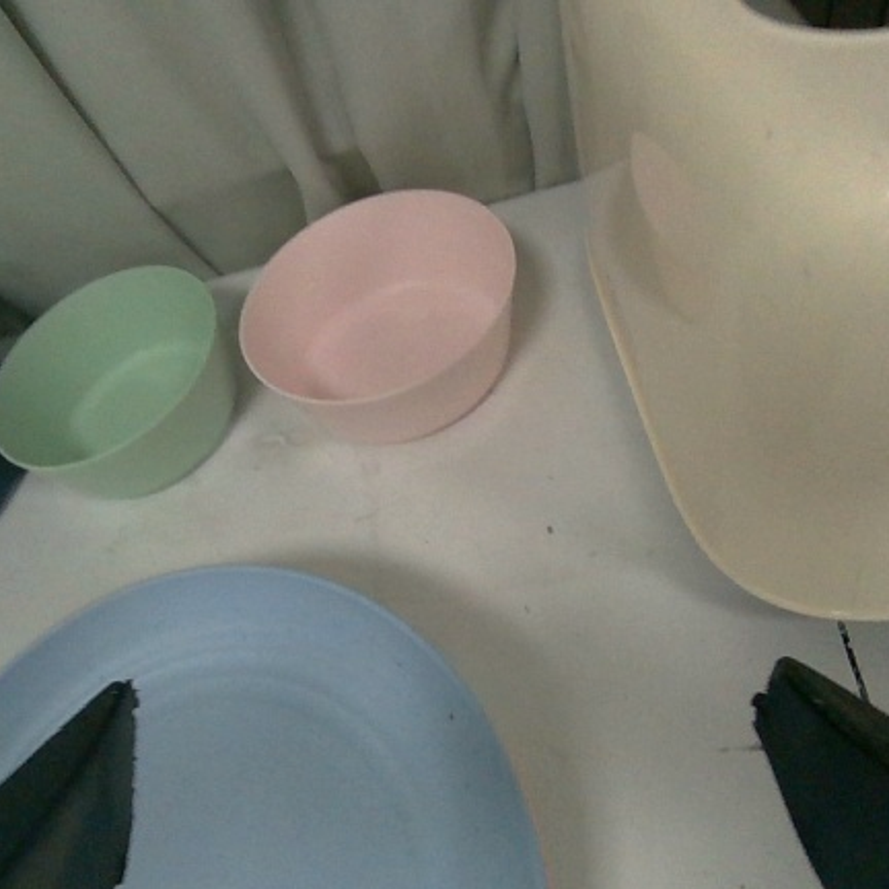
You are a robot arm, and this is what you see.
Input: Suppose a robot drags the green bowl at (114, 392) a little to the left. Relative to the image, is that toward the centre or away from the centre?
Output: away from the centre
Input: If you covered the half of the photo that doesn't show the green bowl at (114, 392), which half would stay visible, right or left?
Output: left
